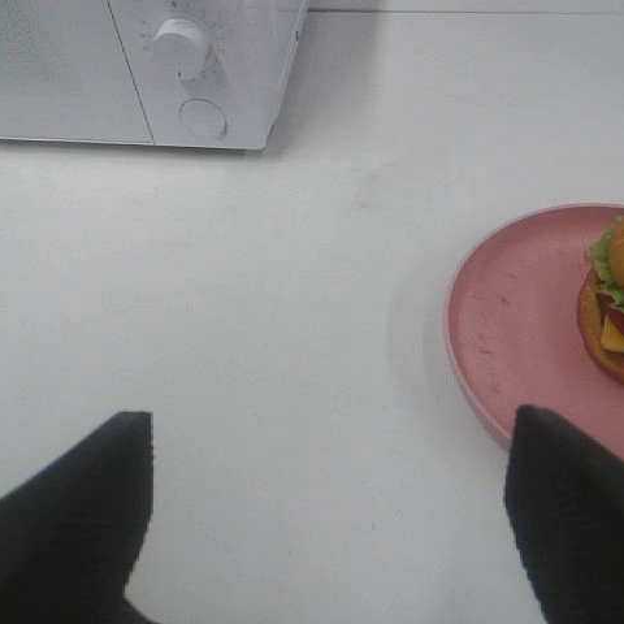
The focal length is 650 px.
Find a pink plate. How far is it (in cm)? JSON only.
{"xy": [516, 351], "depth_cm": 40.4}
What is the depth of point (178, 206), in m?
0.50
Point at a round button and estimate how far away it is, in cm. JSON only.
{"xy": [202, 116], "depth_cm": 48.3}
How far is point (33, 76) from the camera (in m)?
0.47
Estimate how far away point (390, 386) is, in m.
0.40
